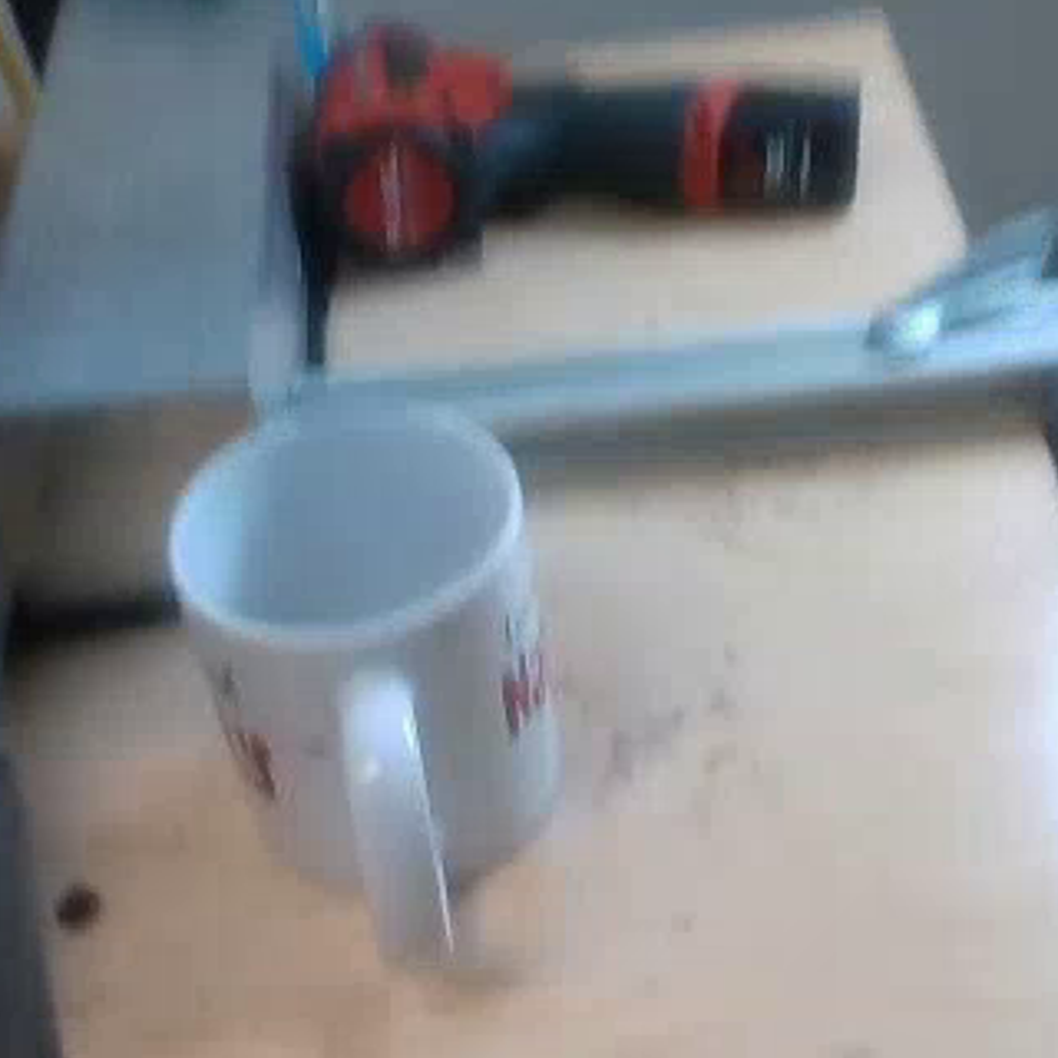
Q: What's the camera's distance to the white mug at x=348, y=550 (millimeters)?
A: 510
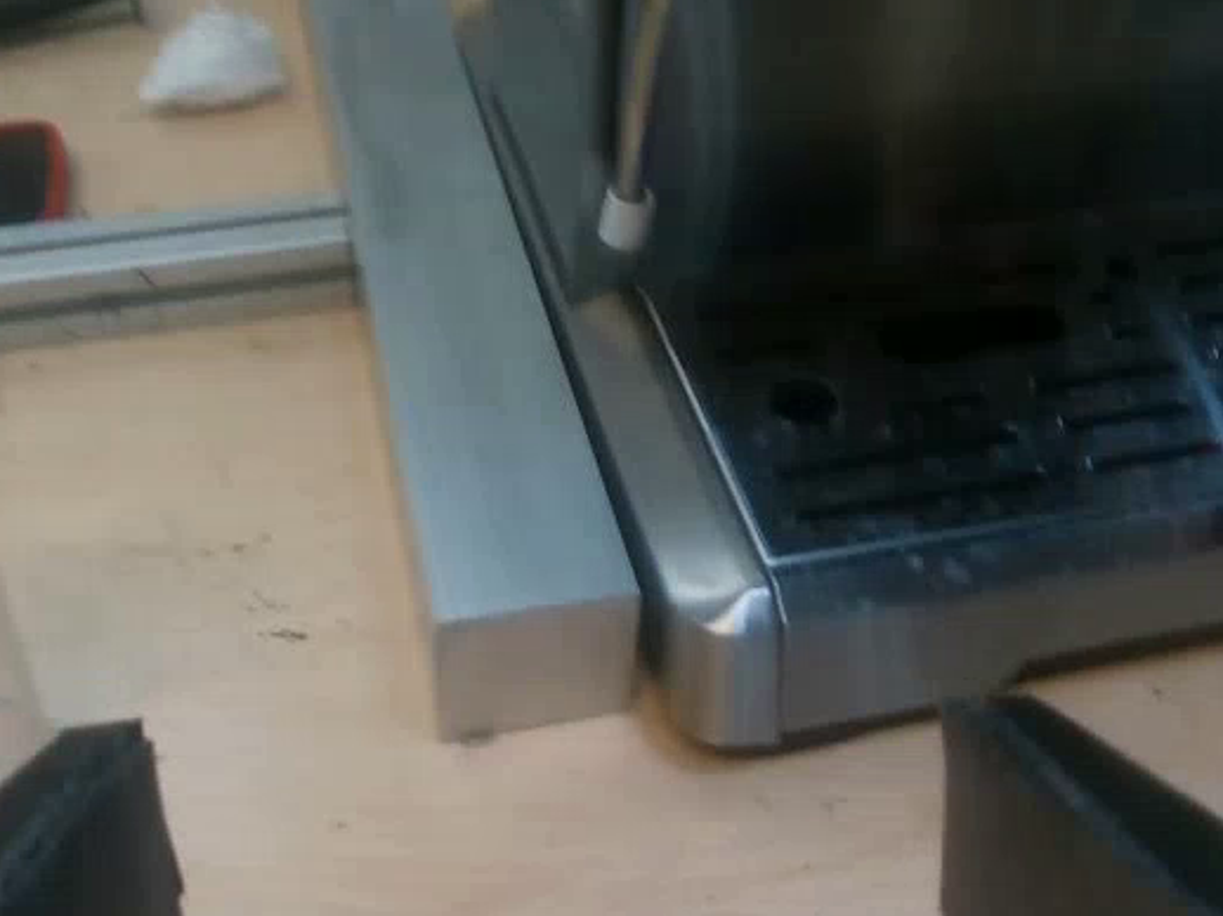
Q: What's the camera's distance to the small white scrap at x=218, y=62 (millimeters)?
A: 567
